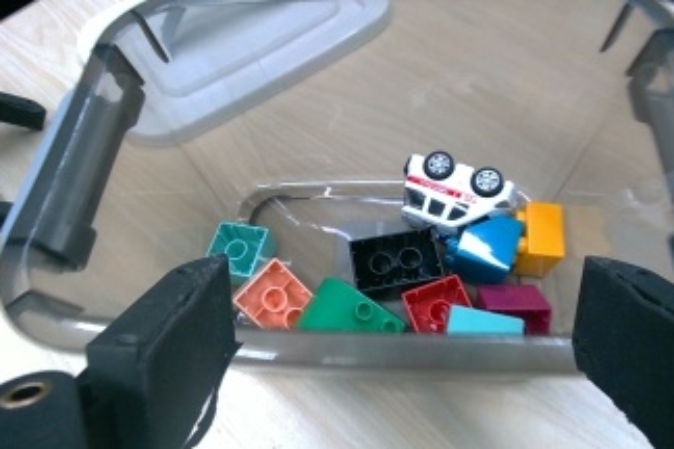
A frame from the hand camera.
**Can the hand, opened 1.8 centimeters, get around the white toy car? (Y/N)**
N

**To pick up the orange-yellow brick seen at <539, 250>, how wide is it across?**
The orange-yellow brick seen at <539, 250> is roughly 2.0 centimeters across.

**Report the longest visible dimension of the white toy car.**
At full length, the white toy car measures close to 5.8 centimeters.

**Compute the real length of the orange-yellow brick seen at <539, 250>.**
A ruler laid along the orange-yellow brick seen at <539, 250> would read about 4.0 centimeters.

